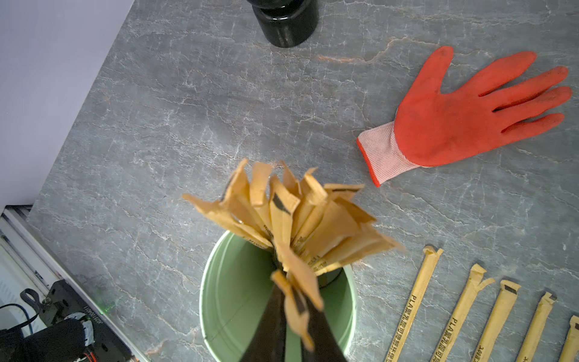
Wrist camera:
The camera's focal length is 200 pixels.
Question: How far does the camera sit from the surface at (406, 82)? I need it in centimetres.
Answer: 26.9 cm

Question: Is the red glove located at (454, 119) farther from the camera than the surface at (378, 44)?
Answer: nope

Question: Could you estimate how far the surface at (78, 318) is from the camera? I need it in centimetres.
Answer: 33.5 cm

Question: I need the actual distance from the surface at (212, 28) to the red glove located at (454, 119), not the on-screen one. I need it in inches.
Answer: 15.3 in

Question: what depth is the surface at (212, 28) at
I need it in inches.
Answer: 13.7 in

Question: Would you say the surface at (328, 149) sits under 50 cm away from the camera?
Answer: yep

